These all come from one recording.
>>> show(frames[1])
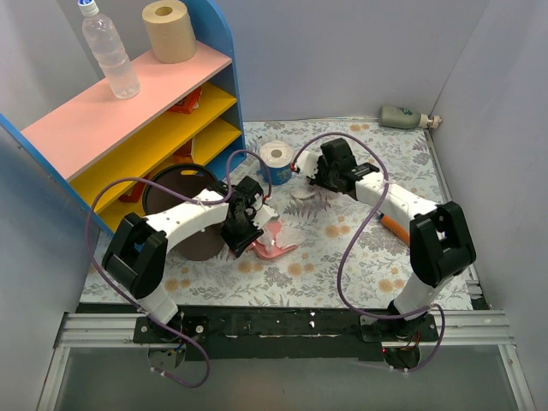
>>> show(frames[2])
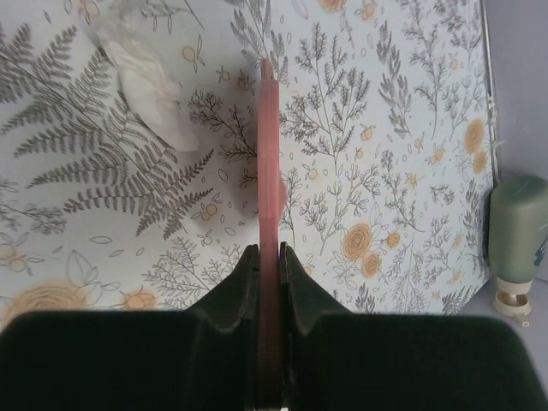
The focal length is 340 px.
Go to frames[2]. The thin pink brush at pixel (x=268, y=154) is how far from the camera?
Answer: 15.0 centimetres
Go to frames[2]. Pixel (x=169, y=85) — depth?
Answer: 21.2 centimetres
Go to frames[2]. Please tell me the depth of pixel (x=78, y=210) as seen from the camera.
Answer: 20.5 centimetres
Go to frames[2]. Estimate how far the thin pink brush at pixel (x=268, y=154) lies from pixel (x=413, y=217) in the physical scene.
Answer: 28.0 centimetres
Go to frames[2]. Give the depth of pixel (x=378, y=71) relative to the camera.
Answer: 29.5 centimetres
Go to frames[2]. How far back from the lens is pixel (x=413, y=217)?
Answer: 37.8 centimetres
